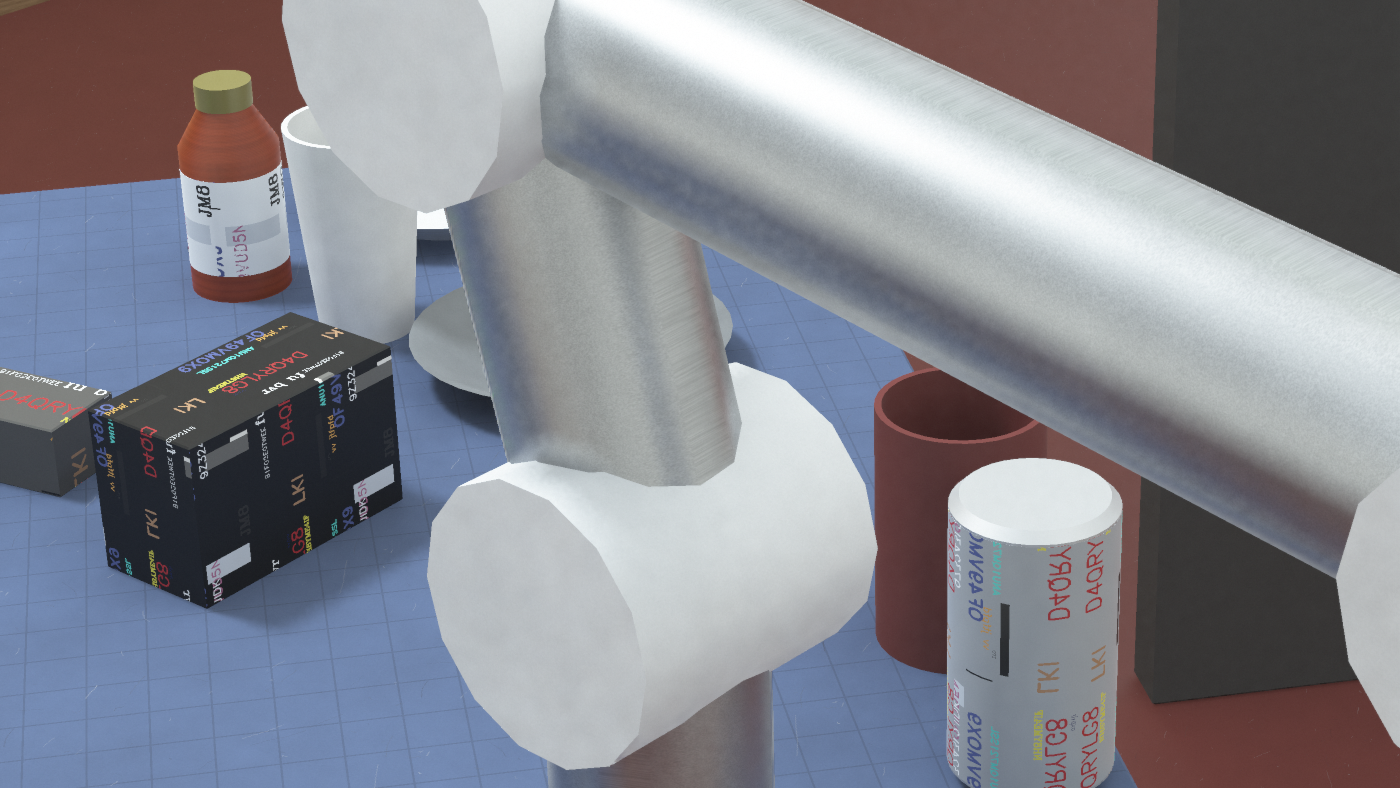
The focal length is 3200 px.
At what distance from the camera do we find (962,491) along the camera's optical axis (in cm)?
121.6

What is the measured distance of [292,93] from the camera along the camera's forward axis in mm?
4316

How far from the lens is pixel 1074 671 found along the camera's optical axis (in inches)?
47.73

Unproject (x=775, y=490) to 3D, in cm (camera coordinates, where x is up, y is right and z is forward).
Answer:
(-3.1, 2.4, 102.1)

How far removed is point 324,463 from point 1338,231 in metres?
1.454

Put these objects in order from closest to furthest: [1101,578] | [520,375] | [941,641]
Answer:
[520,375] → [1101,578] → [941,641]

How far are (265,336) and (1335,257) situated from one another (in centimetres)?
73.7

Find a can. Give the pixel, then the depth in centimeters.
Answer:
[1033, 625], 120.0 centimeters

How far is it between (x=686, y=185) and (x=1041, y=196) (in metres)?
0.117

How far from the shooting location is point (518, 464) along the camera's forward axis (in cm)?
101.3

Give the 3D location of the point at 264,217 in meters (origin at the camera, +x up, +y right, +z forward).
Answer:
(0.092, -0.228, 1.669)

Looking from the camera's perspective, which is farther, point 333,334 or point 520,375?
point 333,334

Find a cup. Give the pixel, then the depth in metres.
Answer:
(351,239), 1.599 metres

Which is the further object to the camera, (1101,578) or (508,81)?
(1101,578)

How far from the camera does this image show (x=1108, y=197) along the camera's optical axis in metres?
0.838

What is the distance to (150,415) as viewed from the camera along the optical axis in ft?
4.558

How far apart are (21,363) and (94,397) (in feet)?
0.438

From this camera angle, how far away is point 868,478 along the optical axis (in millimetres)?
1487

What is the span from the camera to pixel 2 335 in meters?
1.656
